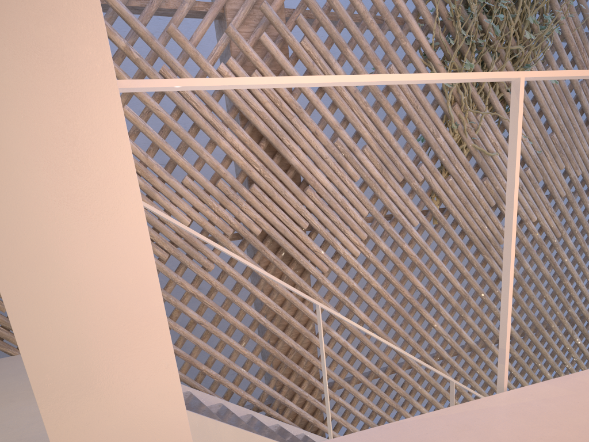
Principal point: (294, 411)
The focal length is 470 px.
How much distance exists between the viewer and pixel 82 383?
0.51 meters

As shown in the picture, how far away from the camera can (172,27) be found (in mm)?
1601

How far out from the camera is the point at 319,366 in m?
2.25

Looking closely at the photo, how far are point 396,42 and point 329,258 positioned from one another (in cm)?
95

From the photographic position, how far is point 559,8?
2300mm

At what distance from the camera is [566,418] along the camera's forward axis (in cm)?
72

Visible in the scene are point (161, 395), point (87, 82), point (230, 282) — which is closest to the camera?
point (87, 82)

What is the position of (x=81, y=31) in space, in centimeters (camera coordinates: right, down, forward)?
(-19, -33, 42)

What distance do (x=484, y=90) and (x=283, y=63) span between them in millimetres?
1075

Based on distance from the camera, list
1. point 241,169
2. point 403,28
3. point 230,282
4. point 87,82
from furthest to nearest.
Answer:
point 230,282, point 403,28, point 241,169, point 87,82

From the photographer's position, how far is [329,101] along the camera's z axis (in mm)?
3339

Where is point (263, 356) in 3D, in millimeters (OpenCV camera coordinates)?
(-150, -268, 2310)

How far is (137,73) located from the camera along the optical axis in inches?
64.8

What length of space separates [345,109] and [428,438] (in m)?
1.79

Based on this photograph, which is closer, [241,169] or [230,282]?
[241,169]

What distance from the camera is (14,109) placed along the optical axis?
0.42 meters

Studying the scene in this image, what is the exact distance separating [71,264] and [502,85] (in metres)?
2.61

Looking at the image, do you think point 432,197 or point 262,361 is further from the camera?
point 432,197

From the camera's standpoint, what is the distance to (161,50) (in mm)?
1605

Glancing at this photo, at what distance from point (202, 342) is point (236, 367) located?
0.62ft

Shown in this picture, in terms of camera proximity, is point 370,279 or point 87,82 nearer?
point 87,82

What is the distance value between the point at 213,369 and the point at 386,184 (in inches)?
77.0

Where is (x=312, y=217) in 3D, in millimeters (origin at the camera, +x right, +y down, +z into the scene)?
(75, -830, 2023)
